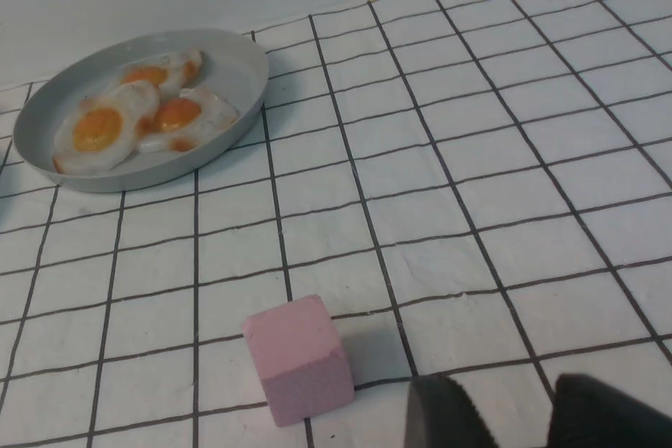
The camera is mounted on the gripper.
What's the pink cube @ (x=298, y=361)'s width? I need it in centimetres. 3.5 centimetres
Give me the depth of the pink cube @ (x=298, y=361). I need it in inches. 9.8 inches
